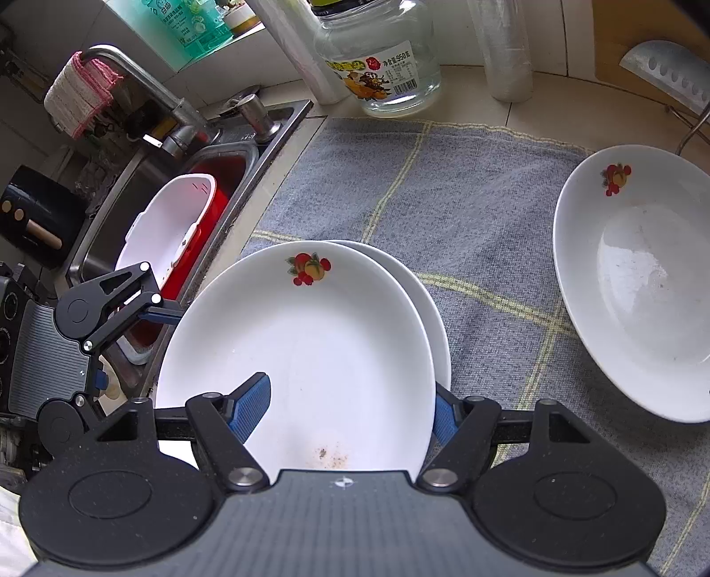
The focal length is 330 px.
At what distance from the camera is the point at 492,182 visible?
0.712 feet

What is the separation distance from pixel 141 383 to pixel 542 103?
49.8 cm

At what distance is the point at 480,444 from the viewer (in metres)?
0.067

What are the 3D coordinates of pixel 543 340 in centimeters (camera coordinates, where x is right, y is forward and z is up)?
(11.8, 16.9, -2.1)

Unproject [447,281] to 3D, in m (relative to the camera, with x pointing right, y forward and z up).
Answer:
(0.066, 0.203, 0.015)

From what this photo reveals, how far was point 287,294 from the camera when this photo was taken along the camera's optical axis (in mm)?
186

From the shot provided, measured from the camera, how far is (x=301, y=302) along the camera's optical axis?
0.602ft

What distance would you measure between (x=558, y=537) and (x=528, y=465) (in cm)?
2.1

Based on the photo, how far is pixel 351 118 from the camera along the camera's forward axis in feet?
1.039

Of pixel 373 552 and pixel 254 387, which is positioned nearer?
pixel 373 552

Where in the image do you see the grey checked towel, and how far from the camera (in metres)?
(479, 213), 0.213 metres

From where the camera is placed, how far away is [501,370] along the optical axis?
0.174 metres

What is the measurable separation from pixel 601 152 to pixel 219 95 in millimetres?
642

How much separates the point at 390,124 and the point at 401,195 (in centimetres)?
10.1

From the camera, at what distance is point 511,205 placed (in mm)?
202

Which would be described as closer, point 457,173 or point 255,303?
point 255,303

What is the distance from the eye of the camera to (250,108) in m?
0.352

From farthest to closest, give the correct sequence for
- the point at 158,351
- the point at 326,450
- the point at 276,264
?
the point at 158,351, the point at 276,264, the point at 326,450

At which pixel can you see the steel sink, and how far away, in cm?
(112, 220), 68.1 cm
